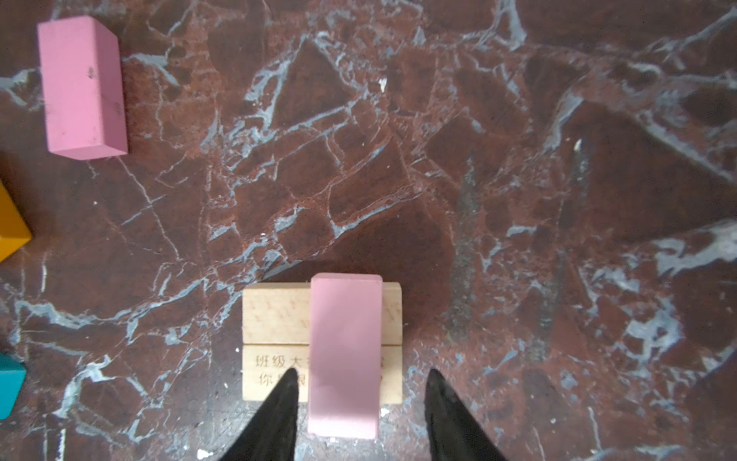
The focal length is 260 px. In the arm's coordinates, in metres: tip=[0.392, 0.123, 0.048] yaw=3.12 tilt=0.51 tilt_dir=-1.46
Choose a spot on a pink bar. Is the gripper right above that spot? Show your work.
Pink bar: at (346, 295)
Spot straight below the gripper: (358, 365)
Gap right in the picture ≈ -0.006 m
Gap up in the picture ≈ 0.027 m
Picture right, in the arm's axes = (cos(yaw), sin(yaw)) = (cos(3.12), sin(3.12)) = (-1.000, 0.022)
Picture up, in the arm's axes = (-sin(yaw), cos(yaw)) = (-0.022, -1.000)
Move = gap right * picture right + gap up * picture up = -0.006 * (-1.000, 0.022) + 0.027 * (-0.022, -1.000) = (0.005, -0.027) m
New position = tip + move = (0.392, 0.123) + (0.005, -0.027) = (0.397, 0.096) m
Length of the move = sqrt(0.005^2 + (-0.027)^2) = 0.027 m
Lined up (within 0.02 m)? 0.027 >= 0.02, so no
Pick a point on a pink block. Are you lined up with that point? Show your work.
Pink block: at (78, 47)
Spot straight below the gripper: (358, 365)
Gap right in the picture ≈ -0.139 m
Gap up in the picture ≈ 0.137 m
Picture right, in the arm's axes = (cos(yaw), sin(yaw)) = (cos(3.12), sin(3.12)) = (-1.000, 0.022)
Picture up, in the arm's axes = (-sin(yaw), cos(yaw)) = (-0.022, -1.000)
Move = gap right * picture right + gap up * picture up = -0.139 * (-1.000, 0.022) + 0.137 * (-0.022, -1.000) = (0.136, -0.140) m
New position = tip + move = (0.392, 0.123) + (0.136, -0.140) = (0.528, -0.017) m
Length of the move = sqrt(0.136^2 + (-0.140)^2) = 0.195 m
Lined up (within 0.02 m)? 0.195 >= 0.02, so no
